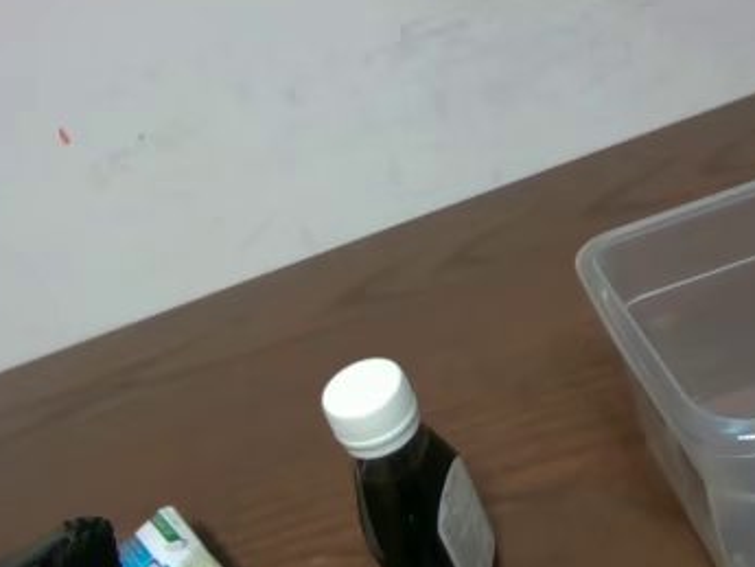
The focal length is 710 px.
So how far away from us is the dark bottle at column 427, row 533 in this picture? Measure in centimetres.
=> Estimated at 25.2 cm.
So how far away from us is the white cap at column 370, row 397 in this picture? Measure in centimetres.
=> Estimated at 23.7 cm.
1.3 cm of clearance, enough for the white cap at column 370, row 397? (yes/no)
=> No.
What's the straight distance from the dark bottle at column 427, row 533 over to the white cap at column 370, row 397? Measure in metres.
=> Roughly 0.056 m.
